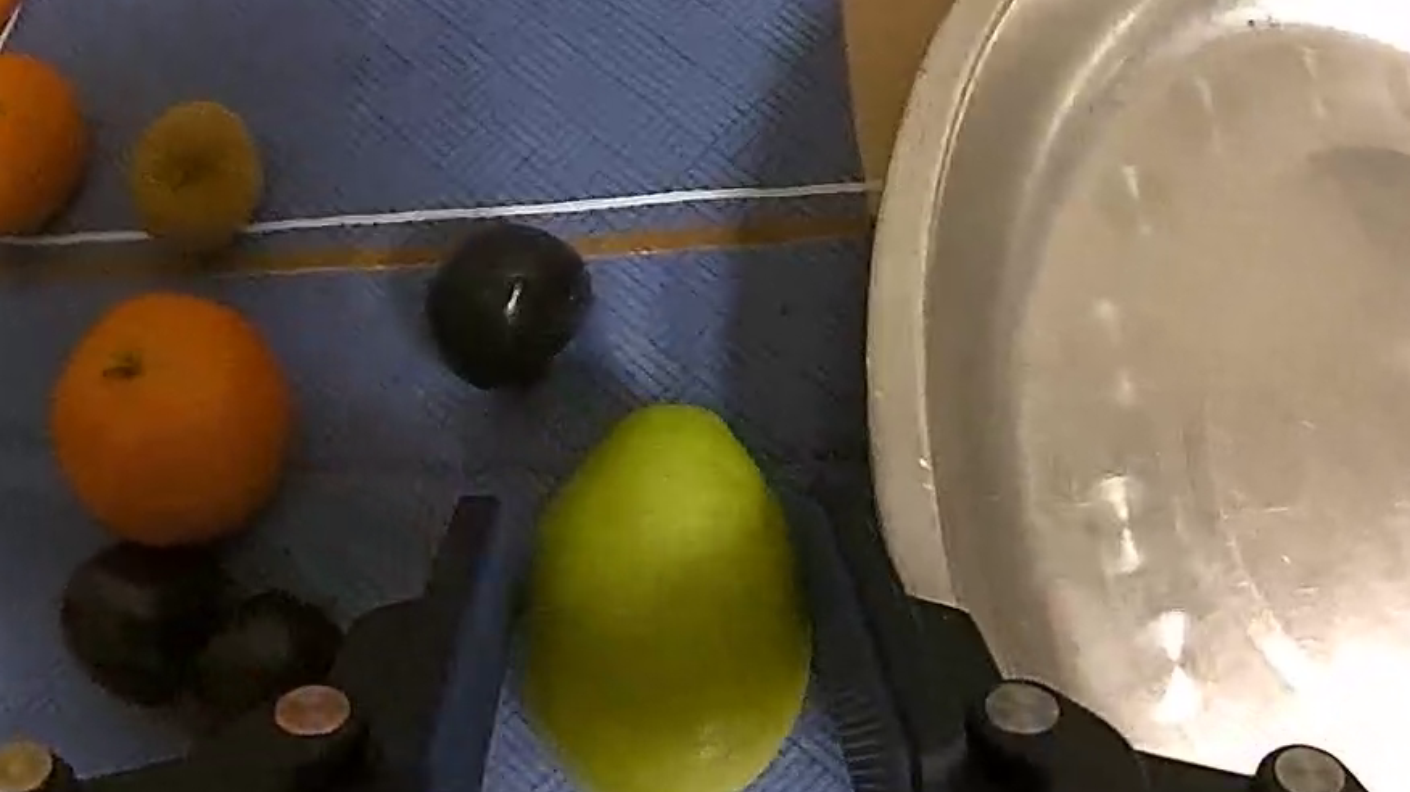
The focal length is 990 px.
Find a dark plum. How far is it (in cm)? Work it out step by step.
Pixel: (506, 303)
Edges: (454, 372), (555, 235)
Size in the image = sqrt((555 - 454)^2 + (372 - 235)^2) = 170 px
Actual size ≈ 2.6 cm
Distance from the camera = focal length * actual size / size in the image = 990 * 2.6 / 170 = 15.1 cm
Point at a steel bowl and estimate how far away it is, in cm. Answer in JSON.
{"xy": [1349, 391], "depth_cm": 14.8}
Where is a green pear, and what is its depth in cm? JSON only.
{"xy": [667, 617], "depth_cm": 11.0}
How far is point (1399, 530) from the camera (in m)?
0.137
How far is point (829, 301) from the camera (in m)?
0.159
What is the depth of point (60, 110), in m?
0.167
